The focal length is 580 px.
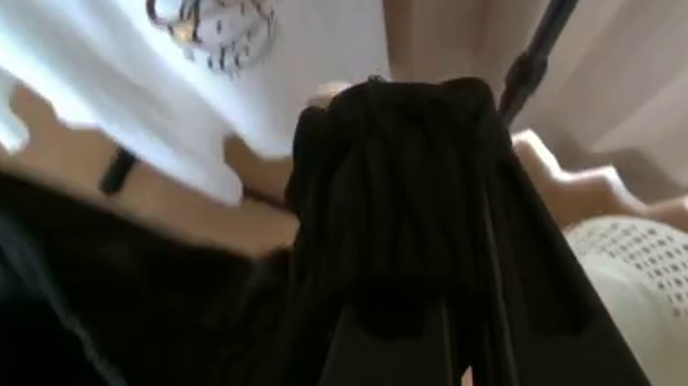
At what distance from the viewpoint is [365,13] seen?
2.878ft

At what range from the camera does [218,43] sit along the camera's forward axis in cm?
68.7

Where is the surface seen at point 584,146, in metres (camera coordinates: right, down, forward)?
(0.506, -0.097, 1.175)

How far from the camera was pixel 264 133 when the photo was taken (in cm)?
96.0

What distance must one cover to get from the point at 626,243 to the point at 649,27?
49.3 cm

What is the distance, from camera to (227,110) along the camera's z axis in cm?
85.5

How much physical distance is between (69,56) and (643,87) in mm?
798

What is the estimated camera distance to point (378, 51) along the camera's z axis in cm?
99.4

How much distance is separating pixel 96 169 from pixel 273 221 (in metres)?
0.434

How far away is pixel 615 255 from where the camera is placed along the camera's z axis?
1183mm

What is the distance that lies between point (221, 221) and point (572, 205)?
0.804 m

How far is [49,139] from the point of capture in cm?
142.1

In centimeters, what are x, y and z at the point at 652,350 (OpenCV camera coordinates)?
(64.4, 33.1, 115.5)

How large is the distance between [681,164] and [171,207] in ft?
3.558

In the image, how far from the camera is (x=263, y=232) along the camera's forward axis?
133.4cm

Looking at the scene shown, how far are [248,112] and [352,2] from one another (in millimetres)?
219

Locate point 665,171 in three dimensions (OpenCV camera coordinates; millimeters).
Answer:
(651, -43, 1114)

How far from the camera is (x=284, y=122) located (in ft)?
3.163
